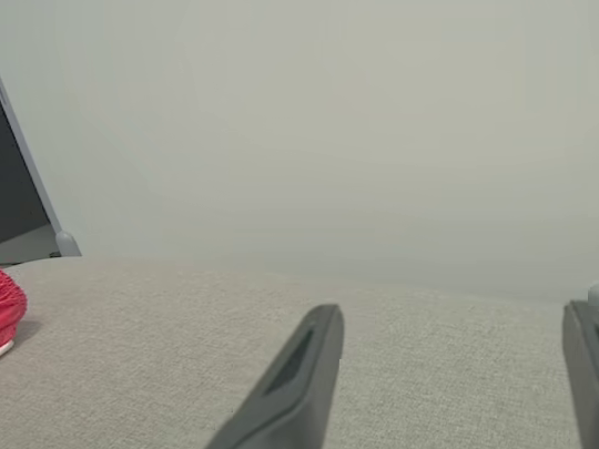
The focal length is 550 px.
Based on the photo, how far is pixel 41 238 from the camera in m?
1.958

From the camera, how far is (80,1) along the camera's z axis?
0.890 meters

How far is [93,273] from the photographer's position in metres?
0.598

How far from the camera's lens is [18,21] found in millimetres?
979

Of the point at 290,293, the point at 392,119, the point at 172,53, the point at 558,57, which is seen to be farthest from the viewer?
the point at 172,53

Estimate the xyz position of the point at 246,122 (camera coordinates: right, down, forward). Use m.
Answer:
(-0.068, -0.140, 0.812)

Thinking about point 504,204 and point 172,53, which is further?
point 172,53

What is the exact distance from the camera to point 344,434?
277 mm

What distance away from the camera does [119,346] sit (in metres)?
0.417

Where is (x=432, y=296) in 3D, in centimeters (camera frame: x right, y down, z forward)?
(10.3, 5.7, 42.5)

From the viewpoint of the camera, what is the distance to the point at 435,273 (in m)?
0.729

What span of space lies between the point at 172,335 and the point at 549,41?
18.04 inches

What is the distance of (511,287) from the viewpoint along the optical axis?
0.668m

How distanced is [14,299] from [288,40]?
17.17 inches

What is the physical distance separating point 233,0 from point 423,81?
267 mm

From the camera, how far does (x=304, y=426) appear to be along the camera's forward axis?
81 millimetres

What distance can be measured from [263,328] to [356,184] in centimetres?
38.1

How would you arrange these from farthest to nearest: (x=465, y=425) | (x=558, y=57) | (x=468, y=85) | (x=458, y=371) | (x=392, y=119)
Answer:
(x=392, y=119), (x=468, y=85), (x=558, y=57), (x=458, y=371), (x=465, y=425)

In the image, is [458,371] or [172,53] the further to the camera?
[172,53]

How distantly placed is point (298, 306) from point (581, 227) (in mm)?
370

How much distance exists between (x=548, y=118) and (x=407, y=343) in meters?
0.360

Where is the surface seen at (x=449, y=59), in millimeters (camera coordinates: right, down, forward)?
(168, -189, 614)

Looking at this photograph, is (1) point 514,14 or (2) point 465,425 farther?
(1) point 514,14
